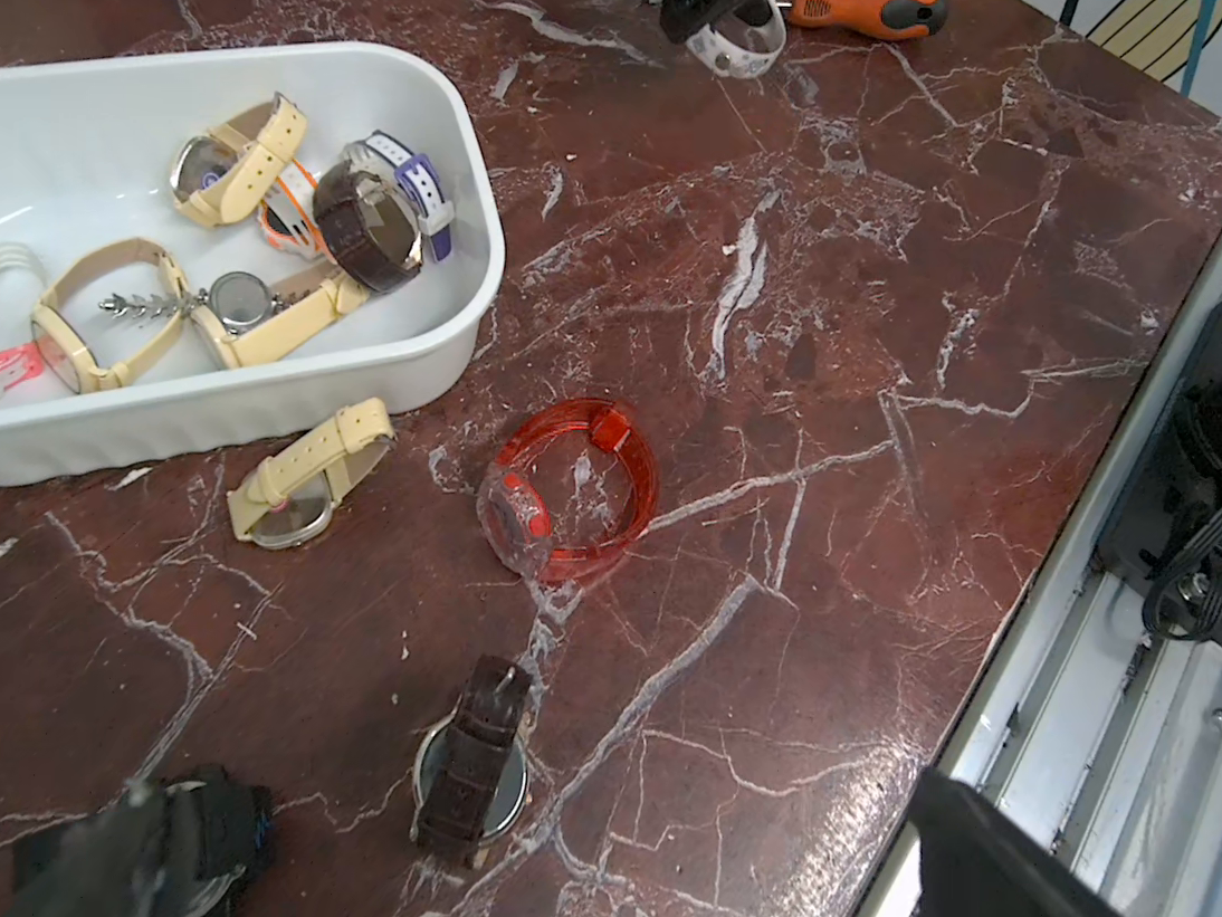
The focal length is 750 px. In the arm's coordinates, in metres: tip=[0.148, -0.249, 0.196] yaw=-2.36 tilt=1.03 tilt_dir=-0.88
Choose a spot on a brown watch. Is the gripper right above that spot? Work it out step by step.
Brown watch: at (475, 757)
Spot straight below the gripper: (474, 859)
Gap right in the picture ≈ -0.003 m
Gap up in the picture ≈ 0.023 m
Picture right, in the arm's axes = (cos(yaw), sin(yaw)) = (cos(-2.36), sin(-2.36)) = (-0.710, -0.704)
Picture up, in the arm's axes = (-sin(yaw), cos(yaw)) = (0.704, -0.710)
Move = gap right × picture right + gap up × picture up = -0.003 × (-0.710, -0.704) + 0.023 × (0.704, -0.710) = (0.018, -0.014) m
Goal = tip + move = (0.148, -0.249) + (0.018, -0.014) = (0.166, -0.263) m
Distance to move = √(0.018² + (-0.014)²) = 0.023 m
Lined up (within 0.02 m)? 0.023 ≥ 0.02, so no
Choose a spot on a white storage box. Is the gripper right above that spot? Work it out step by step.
White storage box: at (129, 433)
Spot straight below the gripper: (474, 859)
Gap right in the picture ≈ -0.135 m
Gap up in the picture ≈ 0.128 m
Picture right, in the arm's axes = (cos(yaw), sin(yaw)) = (cos(-2.36), sin(-2.36)) = (-0.710, -0.704)
Picture up, in the arm's axes = (-sin(yaw), cos(yaw)) = (0.704, -0.710)
Move = gap right × picture right + gap up × picture up = -0.135 × (-0.710, -0.704) + 0.128 × (0.704, -0.710) = (0.186, 0.004) m
Goal = tip + move = (0.148, -0.249) + (0.186, 0.004) = (0.334, -0.245) m
Distance to move = √(0.186² + 0.004²) = 0.186 m
Lined up (within 0.02 m)? 0.186 ≥ 0.02, so no
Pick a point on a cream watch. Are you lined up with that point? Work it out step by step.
Cream watch: at (307, 478)
Spot straight below the gripper: (474, 859)
Gap right in the picture ≈ -0.067 m
Gap up in the picture ≈ 0.114 m
Picture right, in the arm's axes = (cos(yaw), sin(yaw)) = (cos(-2.36), sin(-2.36)) = (-0.710, -0.704)
Picture up, in the arm's axes = (-sin(yaw), cos(yaw)) = (0.704, -0.710)
Move = gap right × picture right + gap up × picture up = -0.067 × (-0.710, -0.704) + 0.114 × (0.704, -0.710) = (0.128, -0.034) m
Goal = tip + move = (0.148, -0.249) + (0.128, -0.034) = (0.276, -0.283) m
Distance to move = √(0.128² + (-0.034)²) = 0.132 m
Lined up (within 0.02 m)? 0.132 ≥ 0.02, so no
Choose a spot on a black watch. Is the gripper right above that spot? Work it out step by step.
Black watch: at (223, 836)
Spot straight below the gripper: (474, 859)
Gap right in the picture ≈ -0.072 m
Gap up in the picture ≈ 0.005 m
Picture right, in the arm's axes = (cos(yaw), sin(yaw)) = (cos(-2.36), sin(-2.36)) = (-0.710, -0.704)
Picture up, in the arm's axes = (-sin(yaw), cos(yaw)) = (0.704, -0.710)
Move = gap right × picture right + gap up × picture up = -0.072 × (-0.710, -0.704) + 0.005 × (0.704, -0.710) = (0.055, 0.047) m
Goal = tip + move = (0.148, -0.249) + (0.055, 0.047) = (0.203, -0.202) m
Distance to move = √(0.055² + 0.047²) = 0.072 m
Lined up (within 0.02 m)? 0.072 ≥ 0.02, so no
